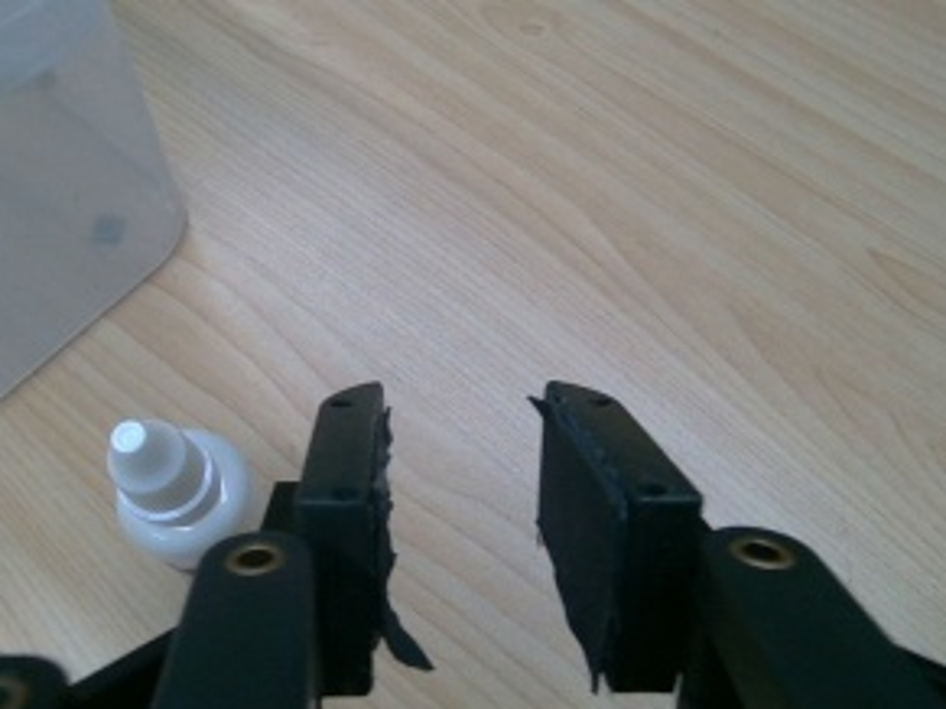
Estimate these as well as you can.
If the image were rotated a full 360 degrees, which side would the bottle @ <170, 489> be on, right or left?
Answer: left
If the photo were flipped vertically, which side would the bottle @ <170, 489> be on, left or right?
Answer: left
